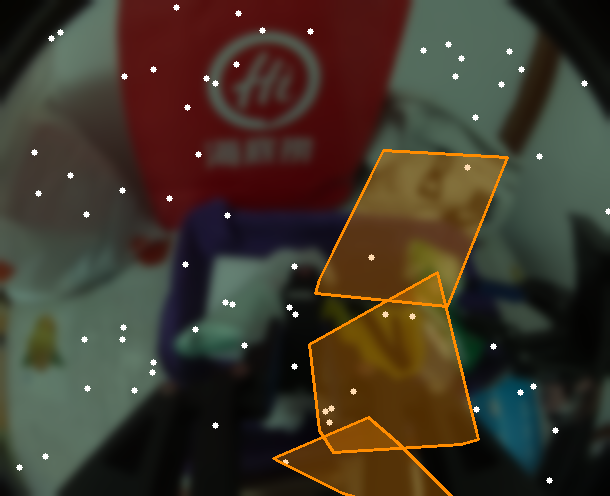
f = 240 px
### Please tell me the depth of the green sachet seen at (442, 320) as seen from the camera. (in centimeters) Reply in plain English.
The depth is 19.9 cm.

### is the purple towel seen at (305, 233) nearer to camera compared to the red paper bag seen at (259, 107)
No.

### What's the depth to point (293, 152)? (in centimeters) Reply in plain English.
It's about 19.4 cm away.

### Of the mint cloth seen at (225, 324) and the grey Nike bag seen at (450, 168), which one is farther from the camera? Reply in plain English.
Farther: the grey Nike bag

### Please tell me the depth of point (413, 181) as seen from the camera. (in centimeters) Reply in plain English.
The depth is 24.4 cm.

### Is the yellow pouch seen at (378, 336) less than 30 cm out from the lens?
Yes.

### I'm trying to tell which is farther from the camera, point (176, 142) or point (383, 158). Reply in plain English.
point (383, 158)

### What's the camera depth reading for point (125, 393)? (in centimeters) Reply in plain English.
13.1 cm from the camera.

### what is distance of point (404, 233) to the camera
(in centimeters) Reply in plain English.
I'd estimate 26.3 cm.

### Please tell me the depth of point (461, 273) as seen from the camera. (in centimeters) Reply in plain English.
About 22.7 cm.

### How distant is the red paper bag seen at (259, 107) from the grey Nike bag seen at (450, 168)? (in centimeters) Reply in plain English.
About 22.8 cm apart.

